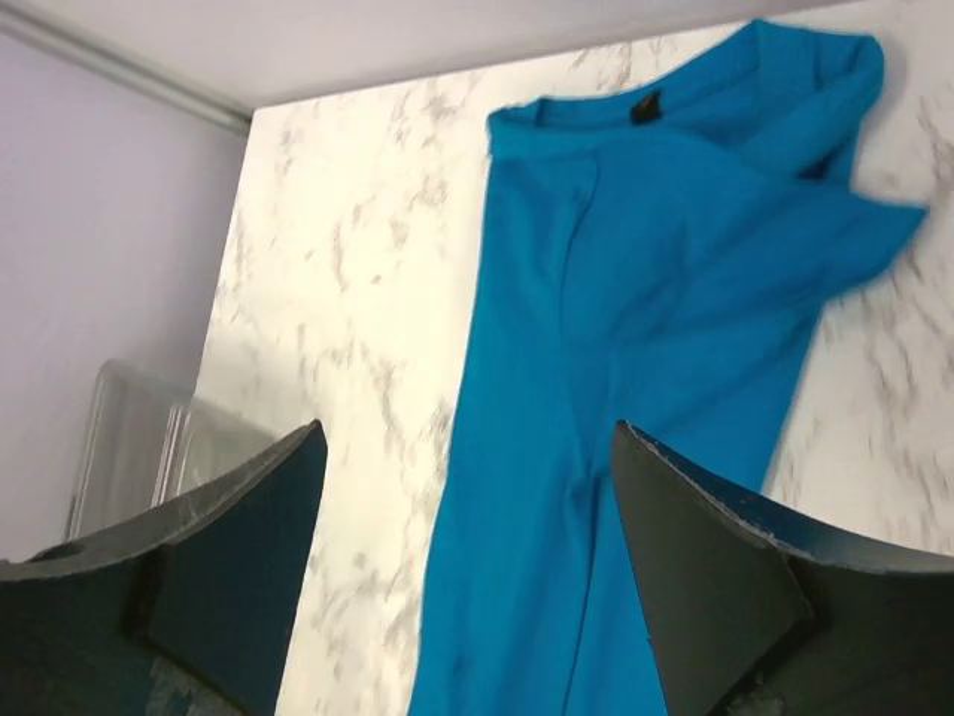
approach-axis distance from the jaw tips to the blue cloth located at (667, 254) - 18.0cm
the blue cloth located at (667, 254) left/right of gripper - Right
